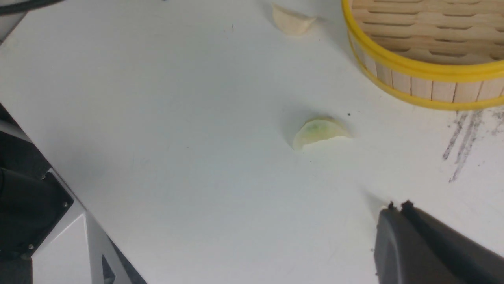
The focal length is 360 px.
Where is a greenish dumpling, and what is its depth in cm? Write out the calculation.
Location: (321, 133)
Opposite edges: (294, 137), (343, 124)
Apparent span = √((343 − 294)² + (137 − 124)²) = 51 px
Real span ≈ 5.3 cm
Depth = focal length × real span ÷ apparent span = 360 × 5.3 ÷ 51 = 37.4 cm
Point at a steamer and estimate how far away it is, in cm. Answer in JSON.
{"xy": [417, 67], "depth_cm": 30.3}
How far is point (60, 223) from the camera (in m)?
0.488
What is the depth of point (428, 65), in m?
0.297
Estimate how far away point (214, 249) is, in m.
0.383
